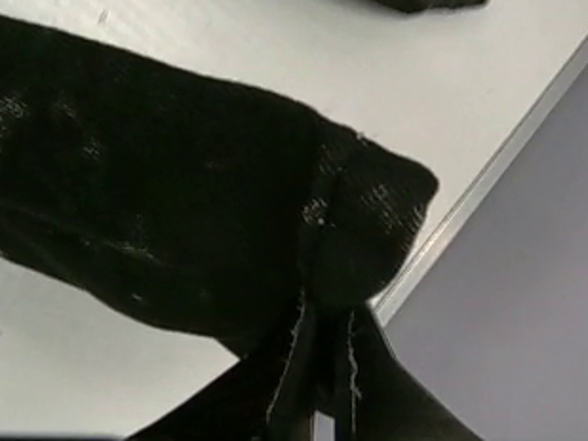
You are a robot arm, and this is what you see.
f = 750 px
The spot at x=12, y=400 and the spot at x=573, y=189: how much farther off is the second one?

47 mm.

Depth of the spot at x=556, y=198 from the viewer?

328 mm.

Give me the direct distance from the spot at x=396, y=84 to the spot at x=470, y=118.

41 mm.

What is the direct line distance between the spot at x=12, y=400 and the spot at x=573, y=189?

244 mm.

How far from the camera would you say the spot at x=470, y=118 is?

318 mm.

